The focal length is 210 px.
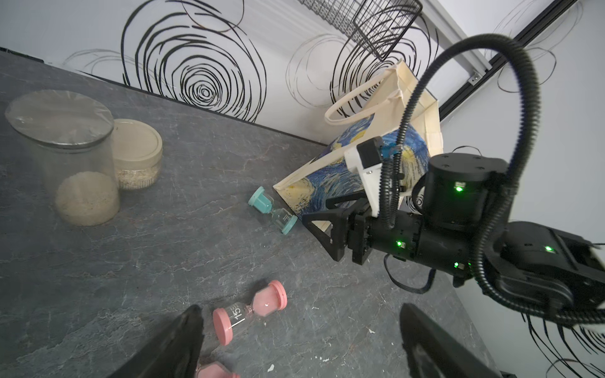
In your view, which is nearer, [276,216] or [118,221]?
[118,221]

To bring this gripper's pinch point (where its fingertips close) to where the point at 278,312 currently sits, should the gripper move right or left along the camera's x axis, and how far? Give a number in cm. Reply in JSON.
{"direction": "left", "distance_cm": 3.8}

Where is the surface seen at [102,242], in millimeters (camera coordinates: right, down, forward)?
(-271, 66, 288)

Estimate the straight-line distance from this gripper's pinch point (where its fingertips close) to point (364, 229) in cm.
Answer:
18.4

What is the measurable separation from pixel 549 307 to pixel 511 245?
0.169ft

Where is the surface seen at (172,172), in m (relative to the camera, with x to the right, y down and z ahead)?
(-0.239, -0.033, 0.396)

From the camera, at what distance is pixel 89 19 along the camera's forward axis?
1.284 ft

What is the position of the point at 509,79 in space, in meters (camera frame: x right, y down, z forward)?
(0.636, -0.317, 0.641)

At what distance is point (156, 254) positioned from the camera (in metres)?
0.31

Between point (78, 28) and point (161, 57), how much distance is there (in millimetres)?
131

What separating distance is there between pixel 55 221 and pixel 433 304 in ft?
2.56

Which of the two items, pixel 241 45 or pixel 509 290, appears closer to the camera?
pixel 509 290

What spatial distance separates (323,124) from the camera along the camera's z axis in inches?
28.17

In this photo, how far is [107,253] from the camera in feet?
0.93

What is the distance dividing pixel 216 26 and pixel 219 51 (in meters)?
0.05

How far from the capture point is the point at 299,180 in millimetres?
460

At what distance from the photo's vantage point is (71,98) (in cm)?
21.3

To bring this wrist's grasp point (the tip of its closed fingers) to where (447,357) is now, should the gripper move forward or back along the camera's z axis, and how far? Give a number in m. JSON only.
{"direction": "back", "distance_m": 0.031}

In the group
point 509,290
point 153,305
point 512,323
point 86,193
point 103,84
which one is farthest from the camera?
point 512,323

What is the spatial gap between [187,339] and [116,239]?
30.6 cm

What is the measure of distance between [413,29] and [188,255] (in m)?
0.71

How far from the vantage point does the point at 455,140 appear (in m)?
0.75

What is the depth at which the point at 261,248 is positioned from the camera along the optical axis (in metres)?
0.40

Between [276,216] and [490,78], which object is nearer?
[276,216]

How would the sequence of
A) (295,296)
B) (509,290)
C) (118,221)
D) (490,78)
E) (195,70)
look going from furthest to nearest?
(490,78) → (195,70) → (295,296) → (118,221) → (509,290)

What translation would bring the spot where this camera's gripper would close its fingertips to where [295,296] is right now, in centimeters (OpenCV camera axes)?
(-1.0, 13.0, 29.1)

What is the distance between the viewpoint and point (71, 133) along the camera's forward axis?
197mm
